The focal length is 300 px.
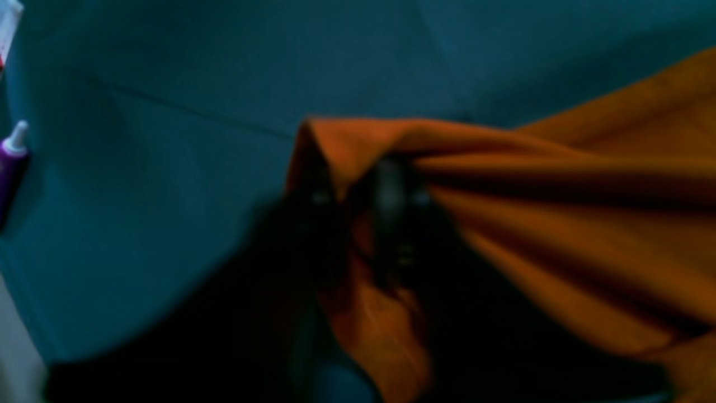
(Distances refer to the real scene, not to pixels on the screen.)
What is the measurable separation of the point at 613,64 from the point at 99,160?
0.23 meters

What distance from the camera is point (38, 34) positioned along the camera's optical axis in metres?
0.16

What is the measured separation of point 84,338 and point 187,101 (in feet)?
0.55

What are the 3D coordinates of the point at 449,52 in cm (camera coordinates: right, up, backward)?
(3.2, 5.7, -11.3)

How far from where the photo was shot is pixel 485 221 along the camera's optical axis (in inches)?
4.11

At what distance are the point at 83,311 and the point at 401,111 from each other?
221 mm

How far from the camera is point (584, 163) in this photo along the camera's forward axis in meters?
0.09

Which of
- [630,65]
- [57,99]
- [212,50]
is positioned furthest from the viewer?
[57,99]

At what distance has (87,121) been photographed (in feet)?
0.52

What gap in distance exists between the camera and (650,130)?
0.312 ft

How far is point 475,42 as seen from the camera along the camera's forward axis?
110 mm

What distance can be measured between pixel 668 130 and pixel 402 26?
3.73 inches

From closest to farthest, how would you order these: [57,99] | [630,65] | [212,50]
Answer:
[630,65]
[212,50]
[57,99]

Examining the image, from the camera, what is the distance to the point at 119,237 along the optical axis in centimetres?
16.5

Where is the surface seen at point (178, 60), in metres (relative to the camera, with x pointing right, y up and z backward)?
(-0.085, 0.066, -0.139)

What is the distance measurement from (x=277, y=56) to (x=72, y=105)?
0.12m

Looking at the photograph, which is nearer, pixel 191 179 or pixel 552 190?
pixel 552 190

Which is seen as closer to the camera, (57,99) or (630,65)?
(630,65)

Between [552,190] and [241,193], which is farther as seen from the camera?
[241,193]

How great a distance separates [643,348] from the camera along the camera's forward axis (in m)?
0.10

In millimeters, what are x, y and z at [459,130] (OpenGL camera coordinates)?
(32, 25, -102)

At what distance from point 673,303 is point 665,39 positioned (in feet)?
0.28

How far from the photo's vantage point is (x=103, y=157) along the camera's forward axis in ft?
0.52
